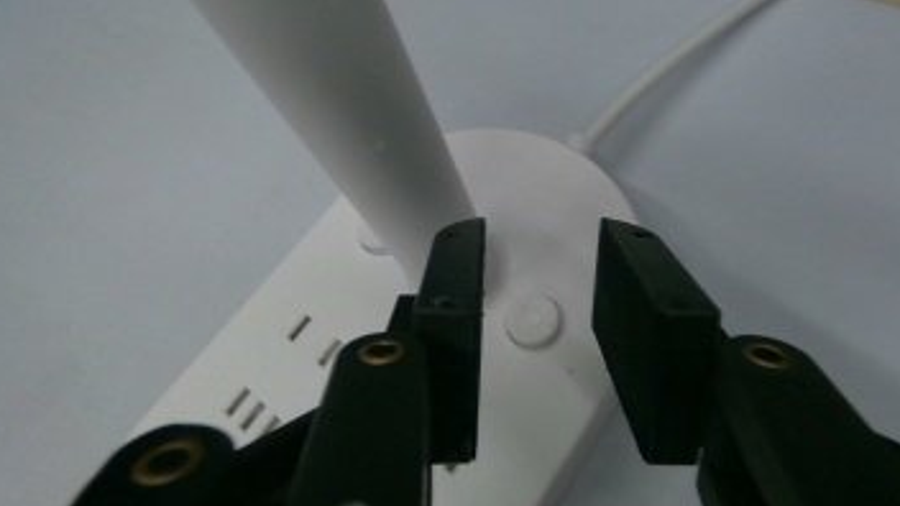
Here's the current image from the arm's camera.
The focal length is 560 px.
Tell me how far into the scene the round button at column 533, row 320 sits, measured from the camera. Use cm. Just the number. 13.8
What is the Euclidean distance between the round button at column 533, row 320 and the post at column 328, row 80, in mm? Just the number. 82
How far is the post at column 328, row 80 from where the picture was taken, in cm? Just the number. 7.7
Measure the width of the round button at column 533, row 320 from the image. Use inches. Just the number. 0.5
